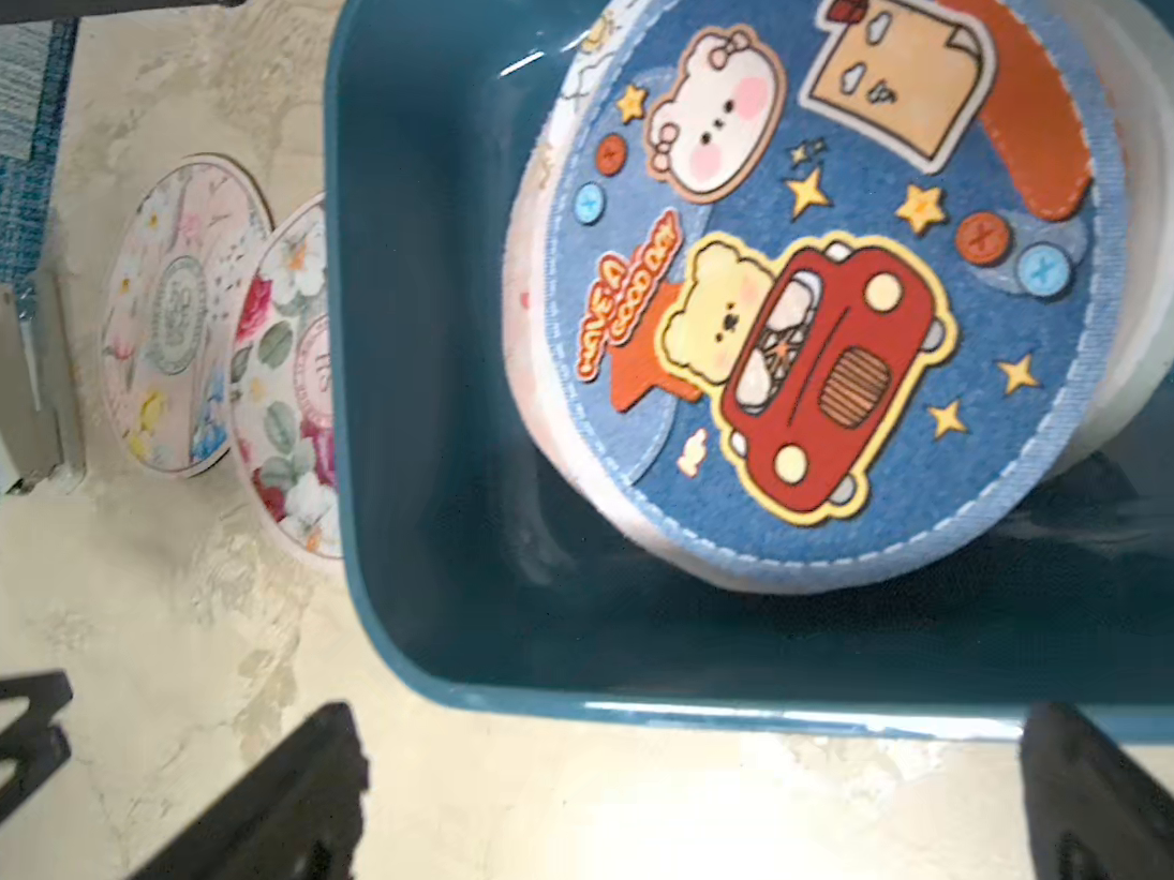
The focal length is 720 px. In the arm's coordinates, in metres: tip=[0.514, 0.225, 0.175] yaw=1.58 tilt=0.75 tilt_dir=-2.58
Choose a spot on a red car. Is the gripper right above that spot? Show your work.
Red car: at (851, 329)
Where the gripper would land: (900, 597)
Offset right in the image ≈ -0.006 m
Offset up in the image ≈ 0.072 m
Image right, in the arm's axes = (cos(yaw), sin(yaw)) = (cos(1.58), sin(1.58)) = (-0.009, 1.000)
Image up, in the arm's axes = (-sin(yaw), cos(yaw)) = (-1.000, -0.009)
Move = offset right * image right + offset up * image up = -0.006 * (-0.009, 1.000) + 0.072 * (-1.000, -0.009) = (-0.072, -0.007) m
New position = tip + move = (0.514, 0.225) + (-0.072, -0.007) = (0.442, 0.218) m
Distance to move = sqrt((-0.072)^2 + (-0.007)^2) = 0.072 m
Lined up (within 0.02 m)? 0.072 >= 0.02, so no
